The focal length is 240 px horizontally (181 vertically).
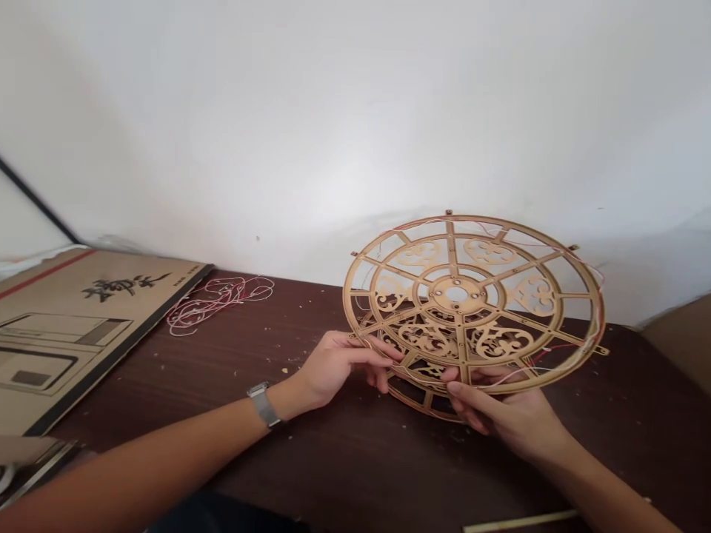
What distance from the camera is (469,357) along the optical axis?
26.6 centimetres

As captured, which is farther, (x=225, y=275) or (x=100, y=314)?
(x=225, y=275)

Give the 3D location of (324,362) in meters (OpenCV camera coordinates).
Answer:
(-0.035, 0.138, 0.254)

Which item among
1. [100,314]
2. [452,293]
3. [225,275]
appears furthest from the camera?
[225,275]

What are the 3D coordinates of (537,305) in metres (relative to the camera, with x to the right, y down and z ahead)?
(0.189, 0.056, 0.275)

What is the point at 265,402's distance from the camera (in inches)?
9.42

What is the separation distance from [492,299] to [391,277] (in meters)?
0.113

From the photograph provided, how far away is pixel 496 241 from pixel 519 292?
81mm

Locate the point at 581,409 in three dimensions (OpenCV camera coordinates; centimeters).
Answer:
(29.5, 25.2, 35.0)

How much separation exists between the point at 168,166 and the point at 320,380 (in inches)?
20.44

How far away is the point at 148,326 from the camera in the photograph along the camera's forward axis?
14.65 inches

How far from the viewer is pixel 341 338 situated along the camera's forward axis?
28.5 cm

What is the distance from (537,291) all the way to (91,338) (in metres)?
0.626

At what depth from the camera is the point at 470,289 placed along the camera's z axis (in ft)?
0.943

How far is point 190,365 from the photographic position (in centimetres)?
32.4

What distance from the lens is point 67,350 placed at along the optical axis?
0.308m

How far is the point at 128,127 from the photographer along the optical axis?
14.45 inches

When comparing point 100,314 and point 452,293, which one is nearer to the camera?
point 452,293

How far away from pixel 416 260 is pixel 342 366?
18.3 centimetres

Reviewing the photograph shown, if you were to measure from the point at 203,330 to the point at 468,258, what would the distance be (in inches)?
17.04

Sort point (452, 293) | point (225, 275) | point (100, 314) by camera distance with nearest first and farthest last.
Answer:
point (452, 293)
point (100, 314)
point (225, 275)

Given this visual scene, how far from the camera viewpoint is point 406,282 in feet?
0.980

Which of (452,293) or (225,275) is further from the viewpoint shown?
(225,275)
